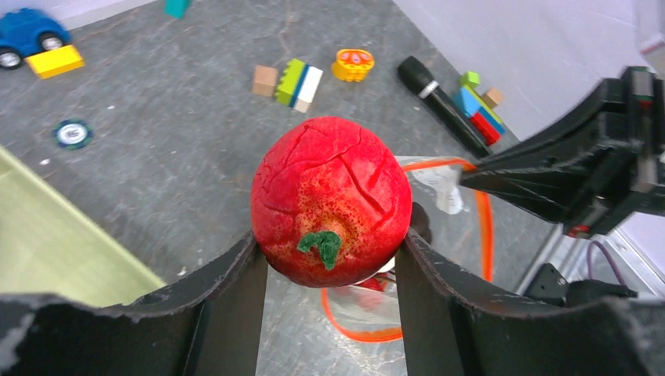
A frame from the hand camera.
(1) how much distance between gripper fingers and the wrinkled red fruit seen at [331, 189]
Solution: 4.7 cm
